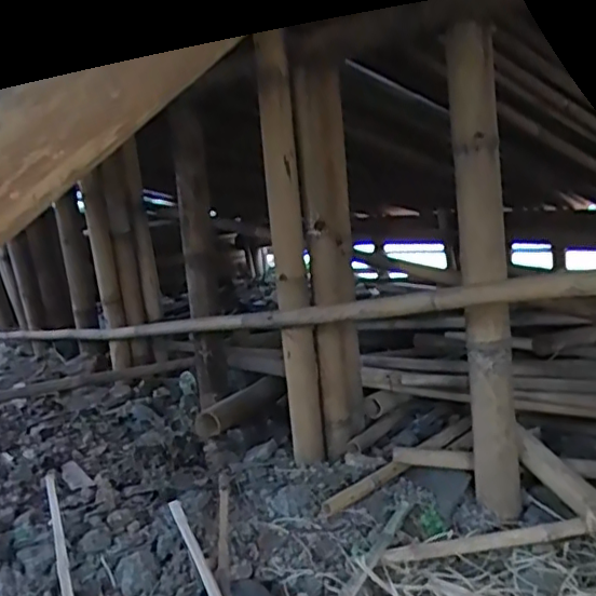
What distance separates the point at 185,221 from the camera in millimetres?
1887

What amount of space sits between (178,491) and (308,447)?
36.8cm

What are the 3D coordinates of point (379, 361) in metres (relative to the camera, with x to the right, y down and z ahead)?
(0.259, 0.201, 2.011)

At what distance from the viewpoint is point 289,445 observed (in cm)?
175.3

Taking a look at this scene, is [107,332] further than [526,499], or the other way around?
[107,332]

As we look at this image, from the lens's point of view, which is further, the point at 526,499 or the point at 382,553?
the point at 526,499

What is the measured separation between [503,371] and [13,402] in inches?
74.04

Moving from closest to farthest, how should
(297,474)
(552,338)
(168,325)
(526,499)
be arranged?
(526,499) < (297,474) < (552,338) < (168,325)

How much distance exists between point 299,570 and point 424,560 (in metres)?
0.248

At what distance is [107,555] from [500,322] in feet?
3.049

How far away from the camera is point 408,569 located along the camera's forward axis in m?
1.217

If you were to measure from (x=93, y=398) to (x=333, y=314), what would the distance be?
1305mm

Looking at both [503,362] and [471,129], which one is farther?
[503,362]

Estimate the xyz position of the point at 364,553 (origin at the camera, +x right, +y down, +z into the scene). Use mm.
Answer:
(133, 512, 1270)

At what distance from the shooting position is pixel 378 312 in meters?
1.287

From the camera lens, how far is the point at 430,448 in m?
1.634

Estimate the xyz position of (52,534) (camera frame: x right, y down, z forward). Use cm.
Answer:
(-53.7, 51.8, 138.3)

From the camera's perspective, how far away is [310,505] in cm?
144.7

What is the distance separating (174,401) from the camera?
7.542 ft

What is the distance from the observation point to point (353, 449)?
5.633ft

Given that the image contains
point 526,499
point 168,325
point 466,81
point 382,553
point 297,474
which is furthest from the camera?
point 168,325

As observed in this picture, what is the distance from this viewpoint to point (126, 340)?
240.8 centimetres

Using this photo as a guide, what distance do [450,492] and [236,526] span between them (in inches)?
19.30
